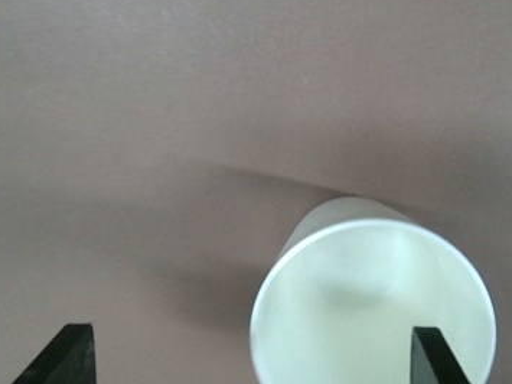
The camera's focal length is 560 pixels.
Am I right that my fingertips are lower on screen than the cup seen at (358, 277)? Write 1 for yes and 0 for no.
1.

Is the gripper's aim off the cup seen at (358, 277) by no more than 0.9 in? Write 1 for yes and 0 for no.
0

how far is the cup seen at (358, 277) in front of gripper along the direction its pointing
89 mm.

